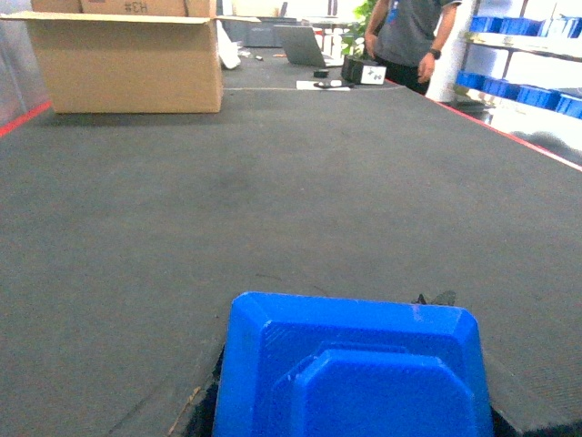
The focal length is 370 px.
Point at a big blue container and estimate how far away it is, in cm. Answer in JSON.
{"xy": [316, 366], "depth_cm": 5.8}
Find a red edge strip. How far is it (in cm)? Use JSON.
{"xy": [37, 111], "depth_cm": 107.1}
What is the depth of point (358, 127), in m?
1.026
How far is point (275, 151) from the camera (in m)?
0.834
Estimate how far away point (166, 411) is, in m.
0.062
